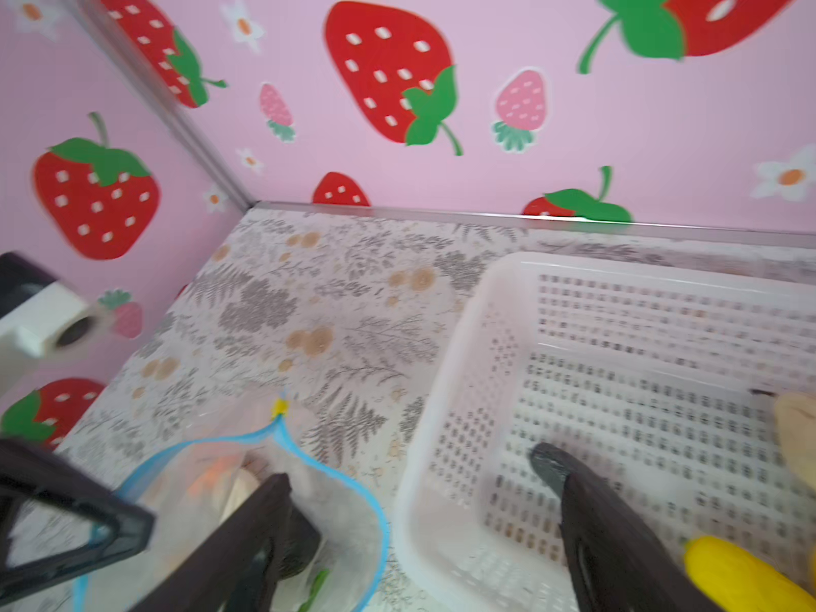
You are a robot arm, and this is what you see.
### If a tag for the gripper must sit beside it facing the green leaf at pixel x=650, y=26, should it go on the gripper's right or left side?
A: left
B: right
B

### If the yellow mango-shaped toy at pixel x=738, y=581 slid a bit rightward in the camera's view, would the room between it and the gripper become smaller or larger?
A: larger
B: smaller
A

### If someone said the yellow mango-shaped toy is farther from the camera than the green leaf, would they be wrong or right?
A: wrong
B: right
A

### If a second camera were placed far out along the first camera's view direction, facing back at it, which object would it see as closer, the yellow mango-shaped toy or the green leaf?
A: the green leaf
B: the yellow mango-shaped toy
A

